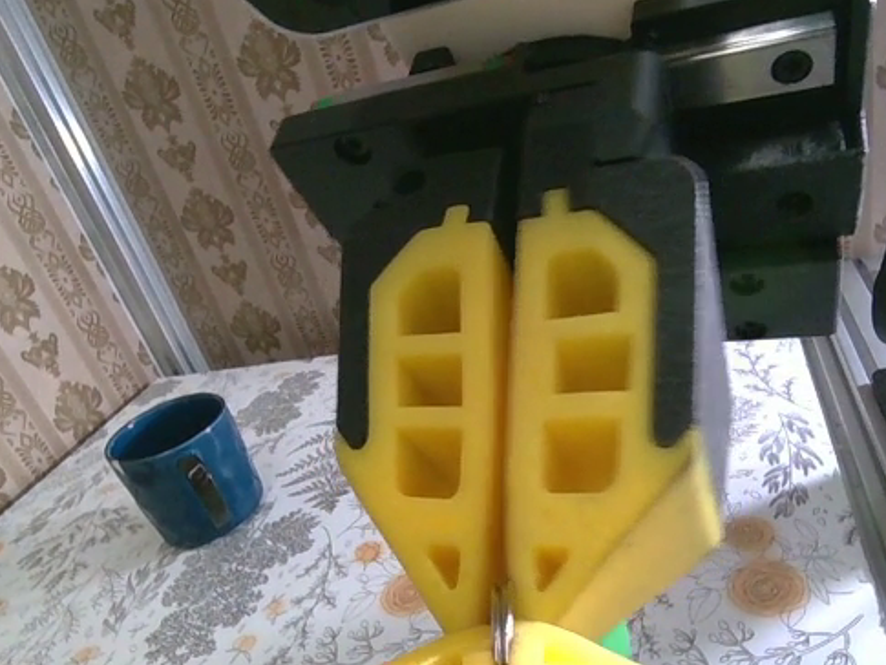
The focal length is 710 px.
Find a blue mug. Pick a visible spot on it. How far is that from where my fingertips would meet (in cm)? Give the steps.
Where the fingertips would meet: at (505, 659), depth ≈ 9.4 cm
Blue mug: at (179, 453), depth ≈ 48.2 cm
Ahead = object depth − fingertip depth = 48.2 − 9.4 = 38.8 cm
Right of the fingertips ≈ -21.4 cm
Down from the fingertips ≈ 0.3 cm
Straight-line distance = √(ahead² + right² + down²) = √(38.8² + (-21.4)² + 0.3²) = 44.3 cm
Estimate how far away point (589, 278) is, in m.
0.103
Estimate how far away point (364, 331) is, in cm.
11.0
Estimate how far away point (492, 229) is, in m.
0.107
